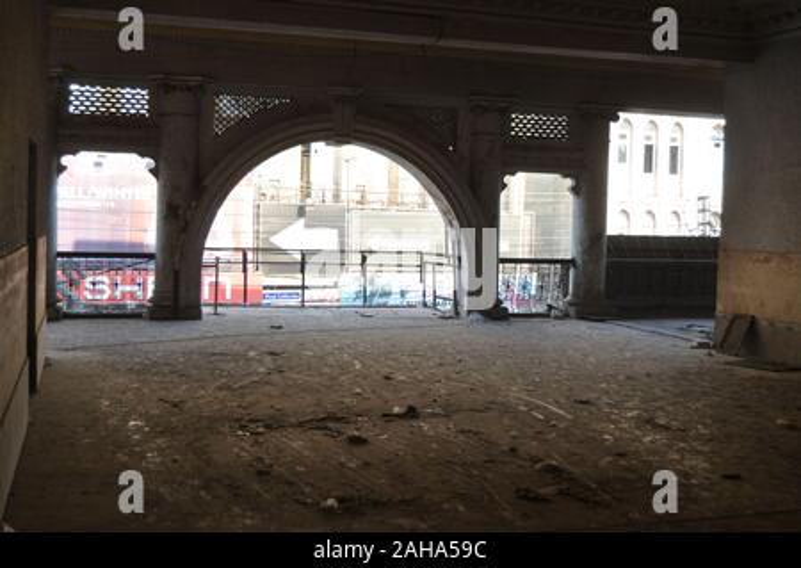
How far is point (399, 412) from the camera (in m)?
5.605
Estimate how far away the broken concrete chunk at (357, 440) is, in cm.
484.8
